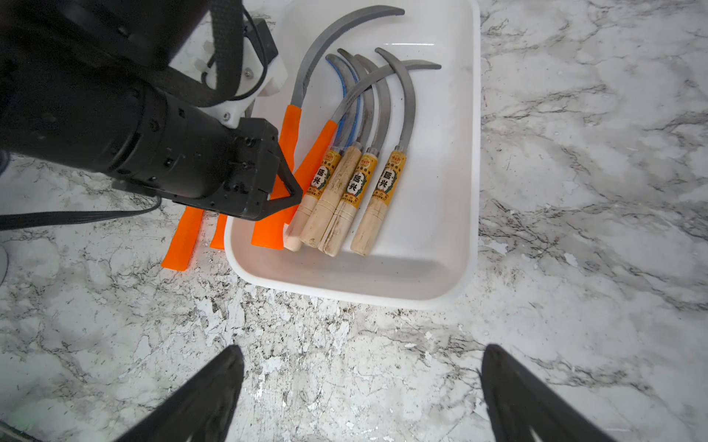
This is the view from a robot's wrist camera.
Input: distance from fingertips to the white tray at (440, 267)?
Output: about 8.1 inches
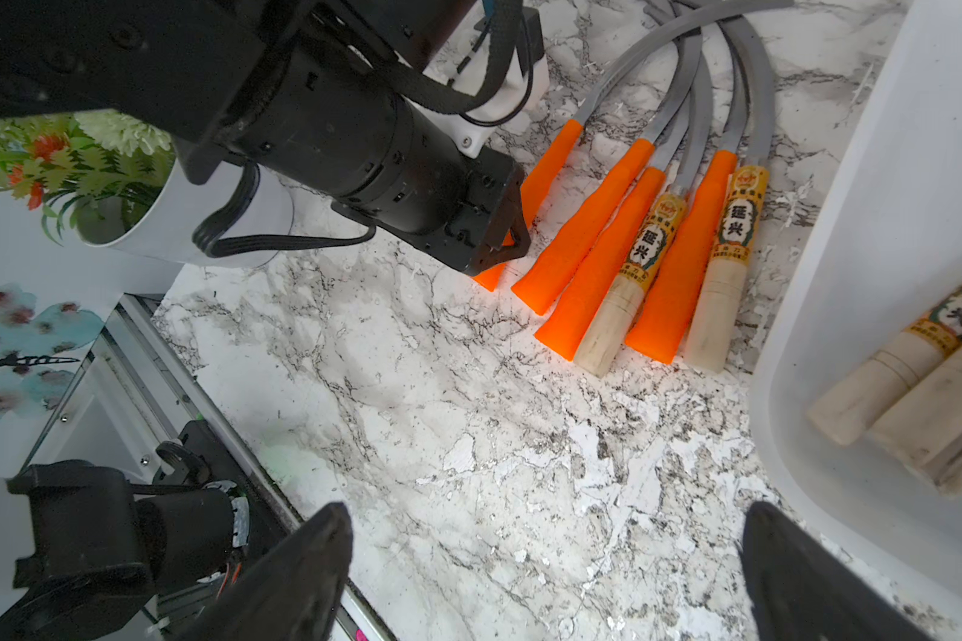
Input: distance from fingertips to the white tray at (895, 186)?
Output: about 11.6 inches
